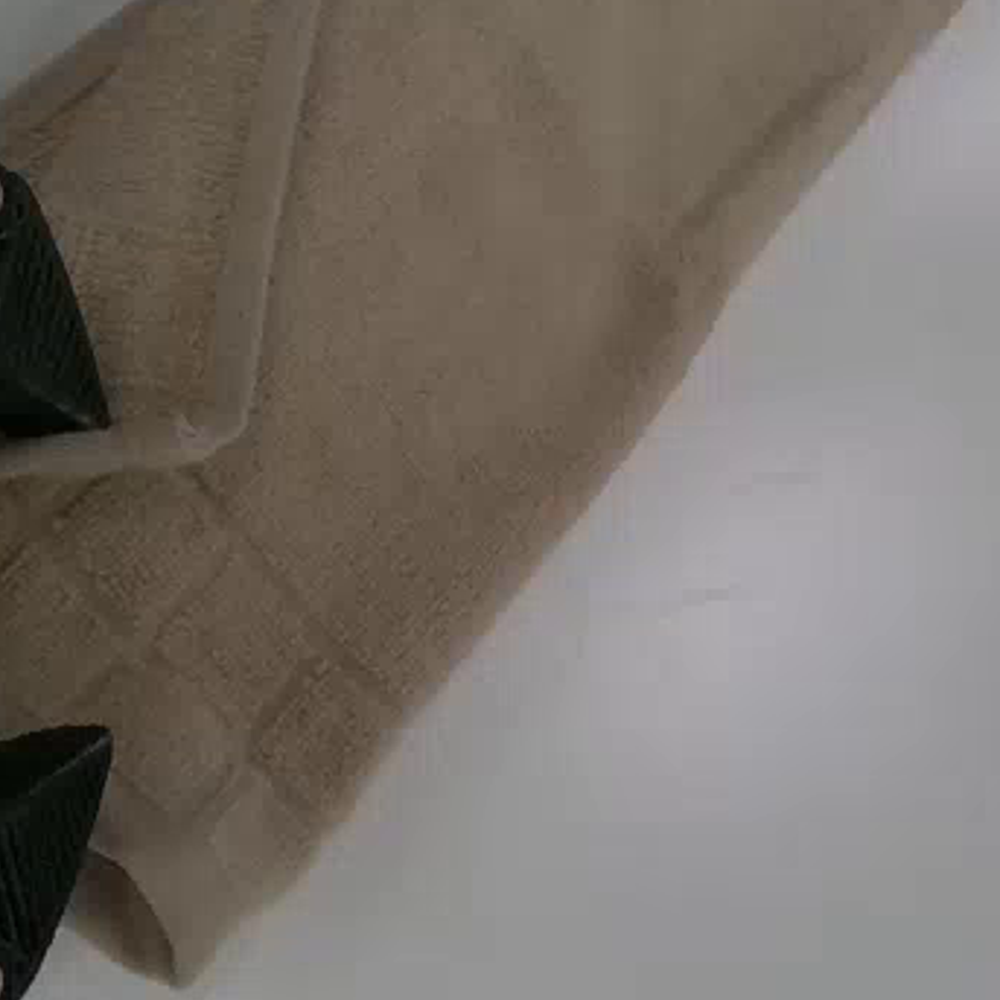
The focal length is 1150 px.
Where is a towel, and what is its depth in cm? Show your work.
Position in the image: (409, 188)
Edge pixels: (80, 45), (617, 462)
Apparent span = √((617 − 80)² + (462 − 45)²) = 680 px
Real span ≈ 15.7 cm
Depth = focal length × real span ÷ apparent span = 1150 × 15.7 ÷ 680 = 26.6 cm
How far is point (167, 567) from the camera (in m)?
0.237
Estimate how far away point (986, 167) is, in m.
0.452
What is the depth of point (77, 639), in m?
0.226
